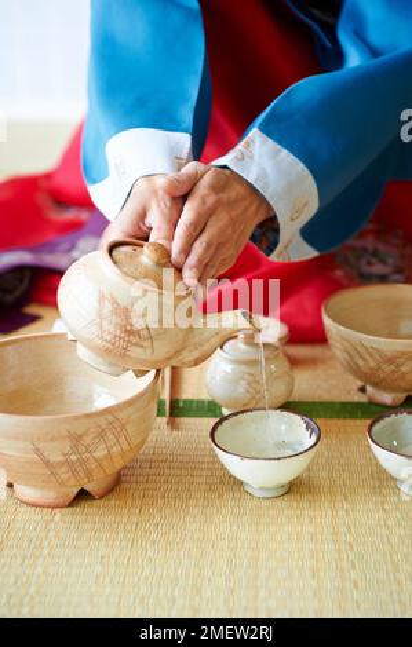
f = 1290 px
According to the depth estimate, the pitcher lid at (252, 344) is 112.6cm from the camera.
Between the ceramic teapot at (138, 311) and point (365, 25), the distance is 42.3cm.
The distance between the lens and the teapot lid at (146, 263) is 94.9cm.
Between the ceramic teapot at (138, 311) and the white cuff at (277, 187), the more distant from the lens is the white cuff.
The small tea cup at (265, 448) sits 104.2cm from the camera.
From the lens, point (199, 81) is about 116.2cm away.
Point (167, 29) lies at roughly 118.8cm from the camera.
